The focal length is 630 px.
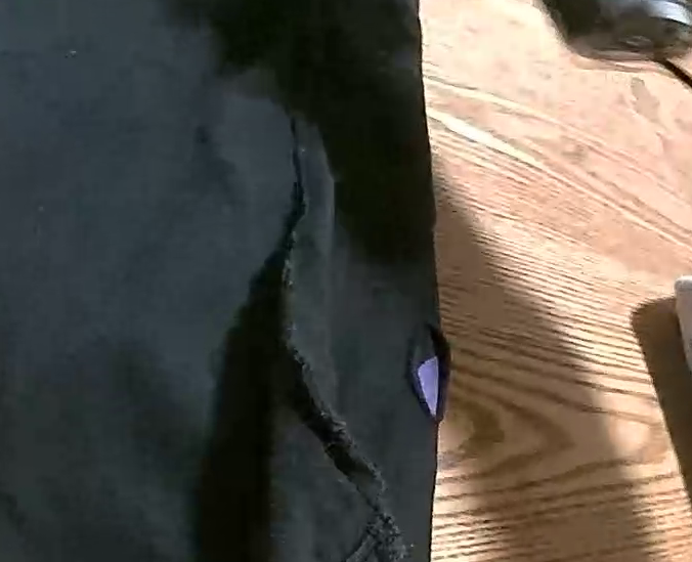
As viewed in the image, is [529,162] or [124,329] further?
[529,162]

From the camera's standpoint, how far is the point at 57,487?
17.9 centimetres

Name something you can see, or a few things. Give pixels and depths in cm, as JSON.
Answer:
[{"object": "black garment", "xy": [110, 269], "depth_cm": 21.4}, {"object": "round wooden table", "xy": [570, 218], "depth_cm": 37.6}]

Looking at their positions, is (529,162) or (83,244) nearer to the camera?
(83,244)

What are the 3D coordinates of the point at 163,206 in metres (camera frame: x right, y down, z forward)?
(-0.067, -0.030, 0.230)

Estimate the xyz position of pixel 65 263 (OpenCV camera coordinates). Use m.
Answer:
(-0.099, -0.010, 0.210)

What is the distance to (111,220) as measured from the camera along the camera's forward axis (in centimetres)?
22.2

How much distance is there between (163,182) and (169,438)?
3.87 inches

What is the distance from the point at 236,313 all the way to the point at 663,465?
0.862 ft

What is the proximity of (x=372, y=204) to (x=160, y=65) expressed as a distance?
4.47 inches

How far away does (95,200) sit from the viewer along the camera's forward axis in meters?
0.223

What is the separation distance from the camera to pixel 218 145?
0.247 meters

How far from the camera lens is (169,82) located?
0.252 m

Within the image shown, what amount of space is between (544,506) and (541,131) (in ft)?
0.802

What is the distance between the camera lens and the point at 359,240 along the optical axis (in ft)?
0.915

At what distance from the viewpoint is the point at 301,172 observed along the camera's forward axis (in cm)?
25.7

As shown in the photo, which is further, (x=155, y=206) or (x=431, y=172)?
(x=431, y=172)

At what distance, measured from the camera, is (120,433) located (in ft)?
0.630
